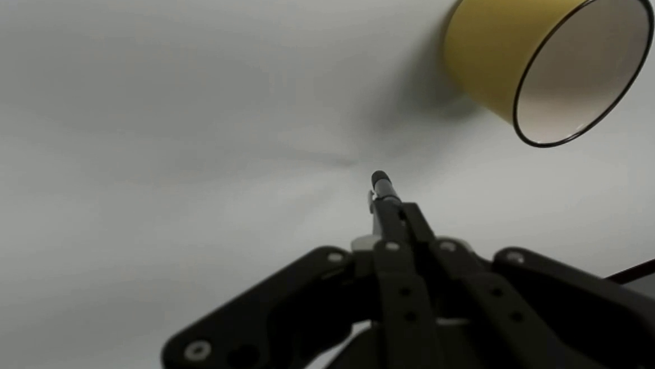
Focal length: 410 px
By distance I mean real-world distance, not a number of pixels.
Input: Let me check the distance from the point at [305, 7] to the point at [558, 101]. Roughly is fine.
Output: 19 centimetres
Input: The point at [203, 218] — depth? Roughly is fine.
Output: 31 centimetres
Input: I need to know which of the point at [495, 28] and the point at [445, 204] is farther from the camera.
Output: The point at [445, 204]
